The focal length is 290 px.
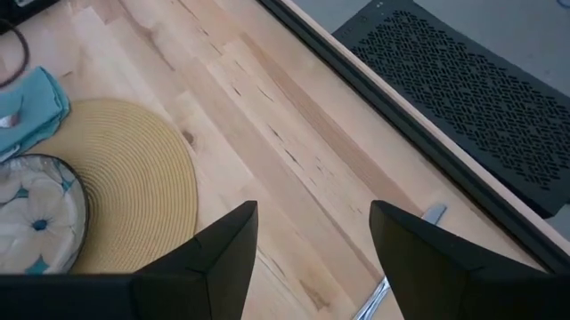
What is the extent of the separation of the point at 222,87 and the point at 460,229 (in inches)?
14.49

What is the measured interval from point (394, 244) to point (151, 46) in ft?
1.687

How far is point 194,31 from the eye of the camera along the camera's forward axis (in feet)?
1.566

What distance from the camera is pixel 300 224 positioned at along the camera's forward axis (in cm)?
35.3

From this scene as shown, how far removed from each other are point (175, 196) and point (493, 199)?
38.9cm

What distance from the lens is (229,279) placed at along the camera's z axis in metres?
0.070

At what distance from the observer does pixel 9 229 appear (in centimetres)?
37.8

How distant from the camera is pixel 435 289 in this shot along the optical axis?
0.222 ft

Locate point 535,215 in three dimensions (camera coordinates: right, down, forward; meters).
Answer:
(0.280, 0.061, 0.321)

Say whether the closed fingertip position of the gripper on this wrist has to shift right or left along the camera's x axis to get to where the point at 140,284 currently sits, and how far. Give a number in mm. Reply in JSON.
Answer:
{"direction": "left", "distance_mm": 29}

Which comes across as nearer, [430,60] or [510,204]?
[510,204]

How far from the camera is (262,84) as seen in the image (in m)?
0.427

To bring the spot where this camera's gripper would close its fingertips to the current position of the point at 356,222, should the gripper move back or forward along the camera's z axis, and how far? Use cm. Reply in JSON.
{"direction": "forward", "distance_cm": 23.8}

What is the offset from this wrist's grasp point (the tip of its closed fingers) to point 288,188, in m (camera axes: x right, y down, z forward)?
(-0.009, 0.016, 0.261)

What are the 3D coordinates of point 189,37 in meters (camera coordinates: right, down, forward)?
(-0.161, -0.205, 0.474)

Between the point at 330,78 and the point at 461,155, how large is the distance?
0.655 feet

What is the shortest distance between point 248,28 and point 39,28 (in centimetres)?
39.2

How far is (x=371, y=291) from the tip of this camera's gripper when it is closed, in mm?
260

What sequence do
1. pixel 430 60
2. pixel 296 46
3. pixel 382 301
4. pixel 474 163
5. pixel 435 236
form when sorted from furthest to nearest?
pixel 430 60 → pixel 296 46 → pixel 474 163 → pixel 382 301 → pixel 435 236

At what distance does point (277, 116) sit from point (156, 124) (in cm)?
17.9

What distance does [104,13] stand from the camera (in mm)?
515

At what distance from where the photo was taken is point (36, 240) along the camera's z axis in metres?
0.369

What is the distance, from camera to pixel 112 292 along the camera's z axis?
34 mm

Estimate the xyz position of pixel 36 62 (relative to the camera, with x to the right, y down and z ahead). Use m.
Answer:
(-0.430, -0.171, 0.491)

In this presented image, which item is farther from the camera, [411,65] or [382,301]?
[411,65]

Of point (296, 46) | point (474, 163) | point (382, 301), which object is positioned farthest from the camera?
point (296, 46)

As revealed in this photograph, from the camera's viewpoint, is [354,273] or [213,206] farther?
[213,206]
